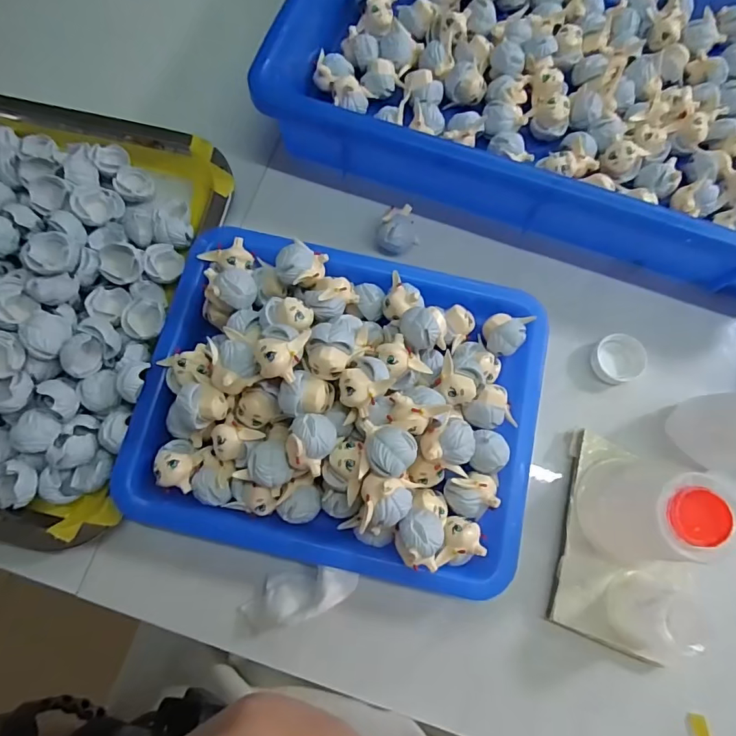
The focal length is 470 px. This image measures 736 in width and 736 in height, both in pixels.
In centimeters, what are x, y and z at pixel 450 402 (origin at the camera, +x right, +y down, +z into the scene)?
(4.4, 1.8, 25.3)

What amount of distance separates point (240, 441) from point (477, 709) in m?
0.191

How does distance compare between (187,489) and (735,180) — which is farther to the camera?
(735,180)

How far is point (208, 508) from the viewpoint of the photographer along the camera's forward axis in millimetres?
256

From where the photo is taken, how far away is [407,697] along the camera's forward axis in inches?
10.00

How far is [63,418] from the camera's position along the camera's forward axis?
0.820 feet

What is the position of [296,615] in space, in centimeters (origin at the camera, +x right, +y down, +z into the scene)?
(-3.7, 12.7, 24.1)

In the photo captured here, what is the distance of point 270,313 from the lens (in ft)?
0.828

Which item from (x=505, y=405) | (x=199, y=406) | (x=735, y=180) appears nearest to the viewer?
(x=199, y=406)

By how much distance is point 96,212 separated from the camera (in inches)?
11.40

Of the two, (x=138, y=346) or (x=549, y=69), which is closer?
(x=138, y=346)

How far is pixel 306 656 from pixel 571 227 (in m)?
0.294

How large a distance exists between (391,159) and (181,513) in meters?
0.238

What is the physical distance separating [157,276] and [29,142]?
13.9 cm

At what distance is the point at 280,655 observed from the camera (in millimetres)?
252

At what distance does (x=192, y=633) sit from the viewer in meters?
0.255

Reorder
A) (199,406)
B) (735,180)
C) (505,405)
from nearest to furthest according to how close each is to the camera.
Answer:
(199,406)
(505,405)
(735,180)

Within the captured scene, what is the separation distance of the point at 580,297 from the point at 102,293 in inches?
11.86

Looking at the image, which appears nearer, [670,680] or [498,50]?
[670,680]

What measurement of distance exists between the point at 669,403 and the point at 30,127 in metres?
0.457

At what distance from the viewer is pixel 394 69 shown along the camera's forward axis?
1.091ft

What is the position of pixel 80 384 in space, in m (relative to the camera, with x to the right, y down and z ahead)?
(-0.159, 0.009, 0.261)

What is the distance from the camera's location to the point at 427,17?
0.336 m
